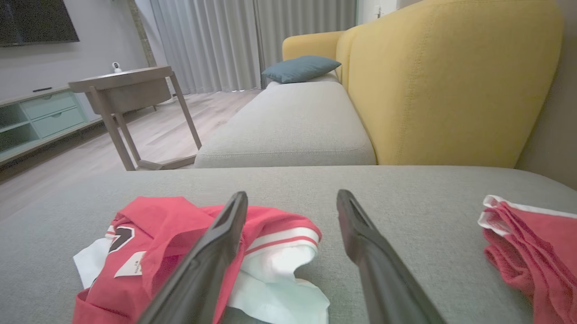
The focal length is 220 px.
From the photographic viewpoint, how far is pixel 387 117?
22.42 inches

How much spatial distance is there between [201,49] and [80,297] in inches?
165.07

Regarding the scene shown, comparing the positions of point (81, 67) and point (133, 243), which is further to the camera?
point (81, 67)

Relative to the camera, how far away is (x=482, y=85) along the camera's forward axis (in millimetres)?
429

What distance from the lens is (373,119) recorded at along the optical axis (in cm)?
70.3

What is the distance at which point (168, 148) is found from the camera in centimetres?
169.8

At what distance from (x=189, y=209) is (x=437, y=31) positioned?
0.540m

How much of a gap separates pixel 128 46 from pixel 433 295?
3.969 meters

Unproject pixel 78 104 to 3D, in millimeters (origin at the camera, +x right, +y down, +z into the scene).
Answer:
(-1942, -701, 1962)

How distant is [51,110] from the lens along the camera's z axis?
175.5 centimetres

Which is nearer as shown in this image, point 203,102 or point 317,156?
point 317,156

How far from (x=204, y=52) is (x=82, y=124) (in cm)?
226.5

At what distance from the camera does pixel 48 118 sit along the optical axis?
5.702 feet

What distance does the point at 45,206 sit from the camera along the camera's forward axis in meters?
0.437

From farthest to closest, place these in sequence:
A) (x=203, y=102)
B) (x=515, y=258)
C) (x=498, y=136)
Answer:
(x=203, y=102) → (x=498, y=136) → (x=515, y=258)

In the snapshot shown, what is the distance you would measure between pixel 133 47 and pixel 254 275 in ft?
12.771

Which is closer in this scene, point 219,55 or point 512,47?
point 512,47

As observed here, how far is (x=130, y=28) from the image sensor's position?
2.860 m

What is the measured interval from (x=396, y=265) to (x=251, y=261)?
0.659 feet

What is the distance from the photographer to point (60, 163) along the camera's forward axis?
166.6 centimetres

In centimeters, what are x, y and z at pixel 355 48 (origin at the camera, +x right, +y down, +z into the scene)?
(36.5, -71.9, 119.3)

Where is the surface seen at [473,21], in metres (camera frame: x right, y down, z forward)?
(0.341, -0.294, 0.388)

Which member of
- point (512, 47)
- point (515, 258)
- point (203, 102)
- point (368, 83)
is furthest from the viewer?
point (203, 102)
